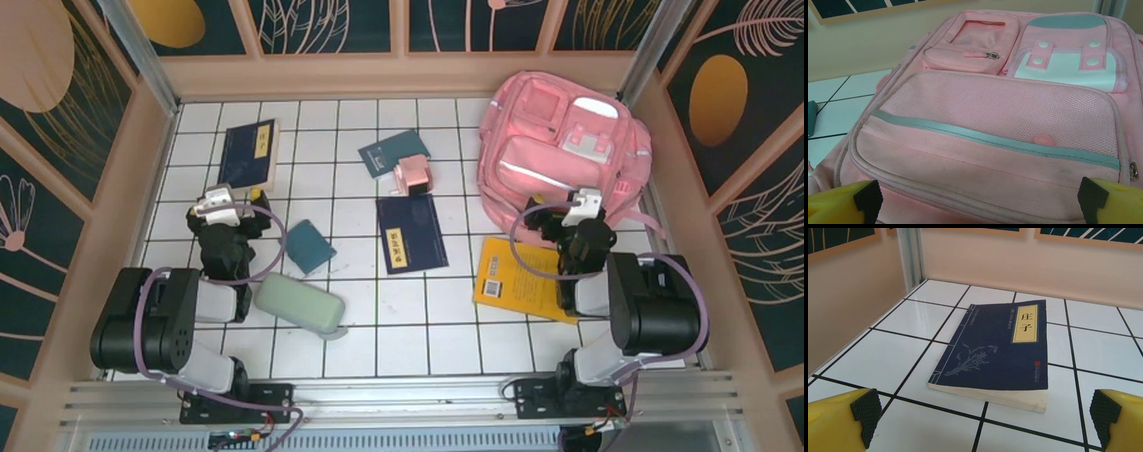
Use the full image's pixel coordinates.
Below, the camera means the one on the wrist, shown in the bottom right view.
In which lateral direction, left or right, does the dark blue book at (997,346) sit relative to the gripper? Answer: right
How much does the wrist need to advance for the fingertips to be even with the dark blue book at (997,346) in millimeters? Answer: 168
